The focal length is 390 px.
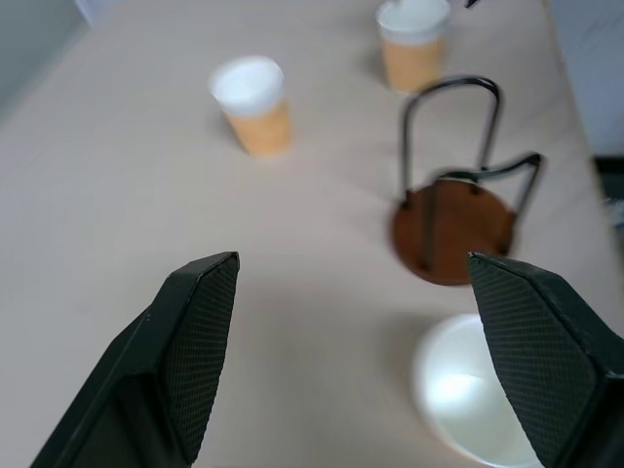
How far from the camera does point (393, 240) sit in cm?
33.1

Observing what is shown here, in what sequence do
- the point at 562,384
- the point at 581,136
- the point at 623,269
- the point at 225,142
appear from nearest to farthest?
the point at 562,384 < the point at 623,269 < the point at 581,136 < the point at 225,142

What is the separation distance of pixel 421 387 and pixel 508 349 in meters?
0.132

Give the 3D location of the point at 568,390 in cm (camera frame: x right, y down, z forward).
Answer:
(4.4, 2.6, 6.5)

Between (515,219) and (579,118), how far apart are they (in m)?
0.170

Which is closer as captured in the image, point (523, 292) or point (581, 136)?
point (523, 292)

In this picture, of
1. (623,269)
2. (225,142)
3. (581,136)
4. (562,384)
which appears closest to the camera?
(562,384)

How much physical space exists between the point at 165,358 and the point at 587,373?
67 mm

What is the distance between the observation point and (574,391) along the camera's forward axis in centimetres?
6.3

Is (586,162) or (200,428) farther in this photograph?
(586,162)

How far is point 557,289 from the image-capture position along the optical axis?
7.3 cm

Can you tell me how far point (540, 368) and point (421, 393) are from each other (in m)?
0.144

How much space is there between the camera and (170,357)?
6.2 cm

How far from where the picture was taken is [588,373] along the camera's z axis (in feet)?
0.198

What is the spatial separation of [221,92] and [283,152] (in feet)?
0.291

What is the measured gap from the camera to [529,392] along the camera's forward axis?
0.247 feet

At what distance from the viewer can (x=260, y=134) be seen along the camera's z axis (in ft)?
1.319

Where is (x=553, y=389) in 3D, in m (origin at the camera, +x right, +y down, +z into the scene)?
(0.043, 0.028, 0.068)

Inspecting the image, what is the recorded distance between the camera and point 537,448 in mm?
73

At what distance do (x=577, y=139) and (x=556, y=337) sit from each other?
374 millimetres

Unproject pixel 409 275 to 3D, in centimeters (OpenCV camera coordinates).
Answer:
(8.1, 3.3, 31.8)

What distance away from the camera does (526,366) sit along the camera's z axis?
76 millimetres

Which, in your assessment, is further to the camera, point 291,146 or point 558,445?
point 291,146
